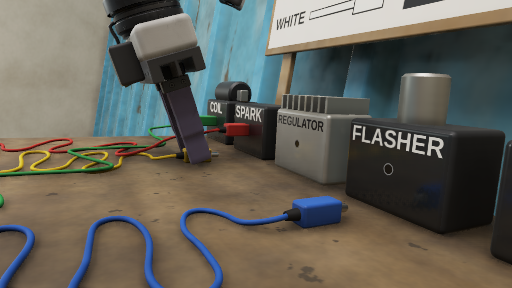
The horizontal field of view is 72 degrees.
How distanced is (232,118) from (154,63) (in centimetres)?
20.5

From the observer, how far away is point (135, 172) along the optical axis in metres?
0.313

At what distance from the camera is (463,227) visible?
20.6cm

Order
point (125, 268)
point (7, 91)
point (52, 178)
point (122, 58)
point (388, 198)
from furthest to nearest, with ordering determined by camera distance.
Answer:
point (7, 91) → point (122, 58) → point (52, 178) → point (388, 198) → point (125, 268)

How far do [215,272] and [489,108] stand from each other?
295 millimetres

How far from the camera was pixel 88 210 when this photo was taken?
214mm

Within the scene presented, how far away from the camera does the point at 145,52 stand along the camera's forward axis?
0.282 metres

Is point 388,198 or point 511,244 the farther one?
point 388,198

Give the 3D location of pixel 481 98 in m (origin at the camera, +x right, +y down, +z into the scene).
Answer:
(0.205, -0.041, 0.324)

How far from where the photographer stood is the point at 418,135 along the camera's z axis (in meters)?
0.210

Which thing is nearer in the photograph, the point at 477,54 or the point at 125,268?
the point at 125,268

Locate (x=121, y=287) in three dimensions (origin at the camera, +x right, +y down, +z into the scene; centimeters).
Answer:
(-5.1, 5.5, 13.5)

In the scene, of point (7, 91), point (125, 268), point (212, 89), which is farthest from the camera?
point (7, 91)

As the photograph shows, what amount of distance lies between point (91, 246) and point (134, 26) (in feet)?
0.673

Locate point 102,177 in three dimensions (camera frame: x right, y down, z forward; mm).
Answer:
(-126, 27, 291)

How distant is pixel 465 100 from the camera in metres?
0.334

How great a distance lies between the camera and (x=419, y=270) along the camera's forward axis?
16.0 cm

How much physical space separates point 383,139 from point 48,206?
216mm

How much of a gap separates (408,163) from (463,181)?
0.031 metres

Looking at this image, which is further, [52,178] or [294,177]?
[294,177]

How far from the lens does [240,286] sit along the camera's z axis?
0.458 feet

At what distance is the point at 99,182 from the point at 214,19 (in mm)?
622

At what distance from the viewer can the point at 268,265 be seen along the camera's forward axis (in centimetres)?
15.8
